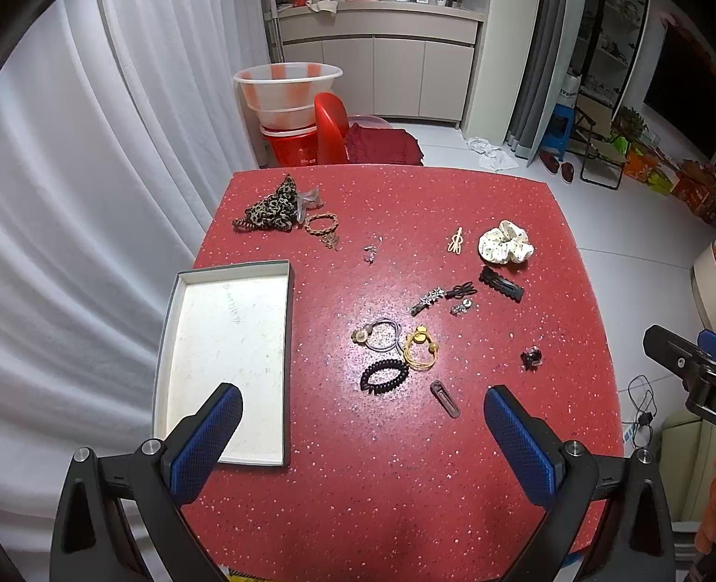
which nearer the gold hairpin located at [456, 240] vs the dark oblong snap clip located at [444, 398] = The dark oblong snap clip.
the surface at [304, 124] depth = 107 centimeters.
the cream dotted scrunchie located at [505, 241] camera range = 45 centimeters.
